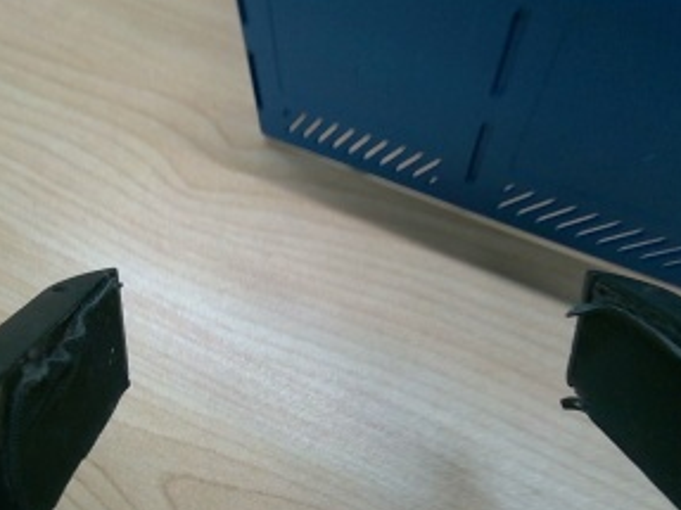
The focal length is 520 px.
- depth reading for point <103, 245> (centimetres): 18.5
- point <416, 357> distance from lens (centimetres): 16.3
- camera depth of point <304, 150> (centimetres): 20.6
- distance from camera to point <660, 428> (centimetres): 7.5
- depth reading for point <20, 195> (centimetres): 19.7
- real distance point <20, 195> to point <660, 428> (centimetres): 21.7
